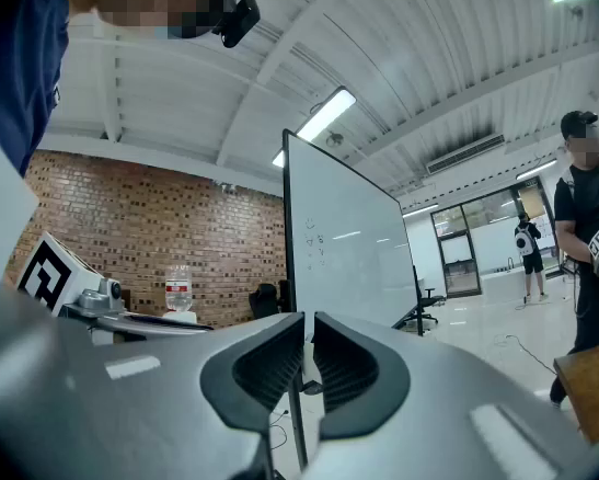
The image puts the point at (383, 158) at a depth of 200 centimeters.
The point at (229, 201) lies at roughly 183 centimeters from the camera.
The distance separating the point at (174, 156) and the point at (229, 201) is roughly 82 centimeters.
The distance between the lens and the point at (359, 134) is 165 centimeters.
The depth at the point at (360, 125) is 152 centimeters.
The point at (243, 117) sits 135 centimeters from the camera.
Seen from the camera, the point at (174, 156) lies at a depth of 151 centimeters.
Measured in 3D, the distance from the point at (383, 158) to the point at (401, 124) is 60 centimeters.
